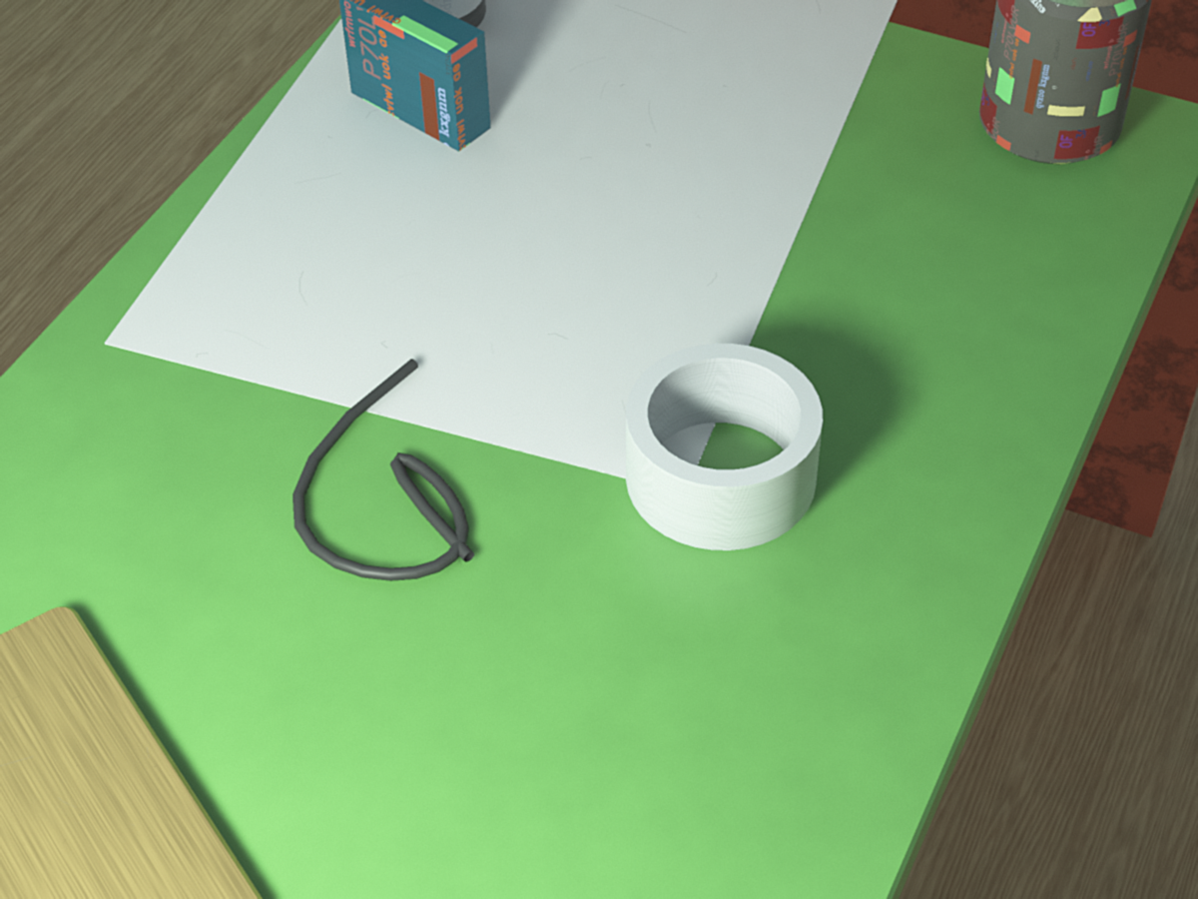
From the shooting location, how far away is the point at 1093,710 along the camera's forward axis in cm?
186.5

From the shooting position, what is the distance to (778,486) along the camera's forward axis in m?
0.97

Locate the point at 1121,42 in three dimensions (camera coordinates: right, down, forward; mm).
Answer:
(293, -228, 1129)

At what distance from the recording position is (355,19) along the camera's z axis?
1196 millimetres

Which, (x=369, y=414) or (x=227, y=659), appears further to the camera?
(x=369, y=414)

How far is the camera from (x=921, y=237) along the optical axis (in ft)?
3.78

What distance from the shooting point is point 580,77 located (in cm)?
125.5

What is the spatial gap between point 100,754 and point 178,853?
67mm

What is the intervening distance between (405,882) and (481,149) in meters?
0.50

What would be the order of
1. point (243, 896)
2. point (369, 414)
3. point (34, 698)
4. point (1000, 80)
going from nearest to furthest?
1. point (243, 896)
2. point (34, 698)
3. point (369, 414)
4. point (1000, 80)

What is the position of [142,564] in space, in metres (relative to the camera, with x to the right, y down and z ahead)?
(-0.227, 0.057, 0.999)

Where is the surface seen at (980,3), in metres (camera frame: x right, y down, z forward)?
(0.315, -0.368, 1.660)

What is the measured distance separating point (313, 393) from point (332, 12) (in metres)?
1.63

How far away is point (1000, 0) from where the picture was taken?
1.15 metres

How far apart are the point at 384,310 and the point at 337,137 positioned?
0.511ft

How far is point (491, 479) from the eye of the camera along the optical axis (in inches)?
40.70

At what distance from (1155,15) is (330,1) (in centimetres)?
131.8

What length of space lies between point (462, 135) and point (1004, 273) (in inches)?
12.97

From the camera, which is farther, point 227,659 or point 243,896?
point 227,659

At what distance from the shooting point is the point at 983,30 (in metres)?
1.68

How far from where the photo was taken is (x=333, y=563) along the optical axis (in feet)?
3.25

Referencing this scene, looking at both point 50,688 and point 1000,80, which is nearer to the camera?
point 50,688

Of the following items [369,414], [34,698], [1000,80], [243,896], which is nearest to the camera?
[243,896]
